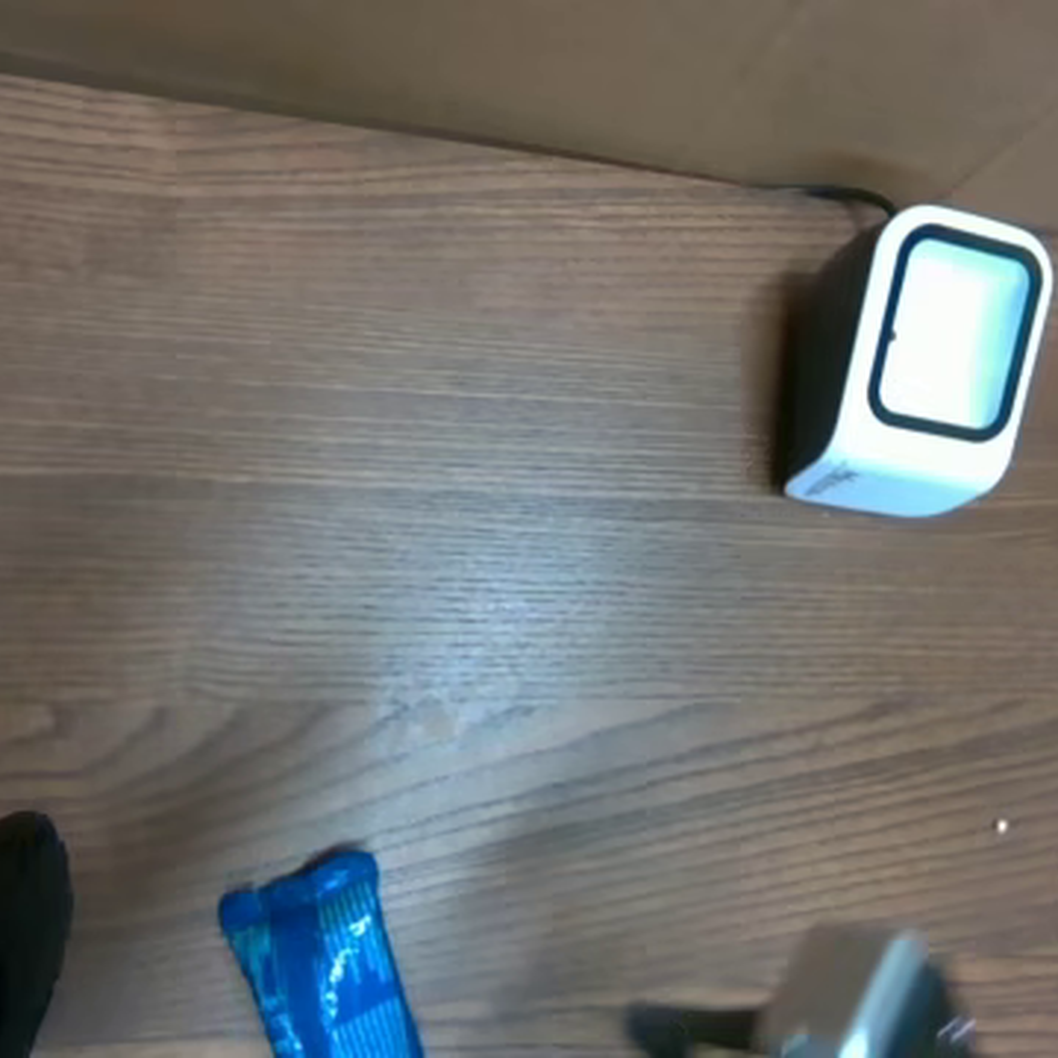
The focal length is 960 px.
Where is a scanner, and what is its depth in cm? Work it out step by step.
Position in the image: (921, 362)
Endpoints: (873, 514), (943, 207)
Size in pixels = √((943 - 873)² + (514 - 207)²) = 315 px
Real size ≈ 13.9 cm
Depth = focal length × real size / size in pixels = 960 × 13.9 / 315 = 42.4 cm
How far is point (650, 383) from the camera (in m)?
0.450
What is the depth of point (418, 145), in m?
0.436
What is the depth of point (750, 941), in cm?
42.1
